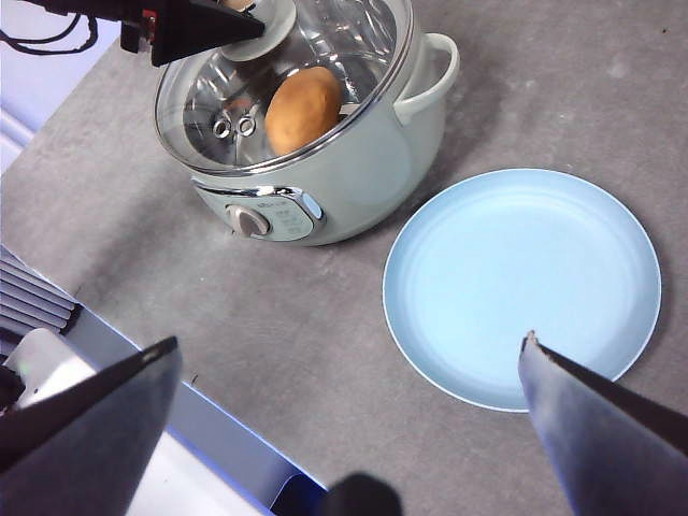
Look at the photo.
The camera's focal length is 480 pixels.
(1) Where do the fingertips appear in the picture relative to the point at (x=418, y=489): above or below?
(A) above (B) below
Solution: A
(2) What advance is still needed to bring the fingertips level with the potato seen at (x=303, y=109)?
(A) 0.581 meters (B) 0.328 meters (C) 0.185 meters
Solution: B
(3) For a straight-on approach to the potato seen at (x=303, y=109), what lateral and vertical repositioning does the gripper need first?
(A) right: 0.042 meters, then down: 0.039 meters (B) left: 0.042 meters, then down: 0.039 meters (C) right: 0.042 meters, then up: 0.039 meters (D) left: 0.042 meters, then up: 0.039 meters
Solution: D
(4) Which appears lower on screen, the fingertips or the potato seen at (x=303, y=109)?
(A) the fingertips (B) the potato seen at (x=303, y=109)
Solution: A
